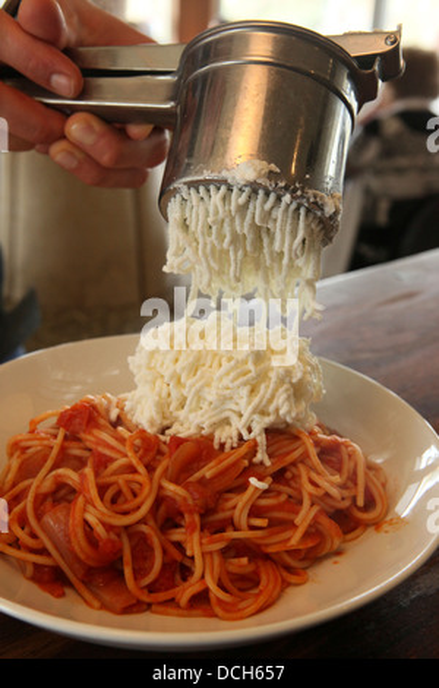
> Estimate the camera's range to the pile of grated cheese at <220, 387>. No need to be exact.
Close to 478mm.
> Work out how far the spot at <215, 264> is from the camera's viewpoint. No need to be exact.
472mm, roughly.
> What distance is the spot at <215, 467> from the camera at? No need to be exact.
Around 472mm.
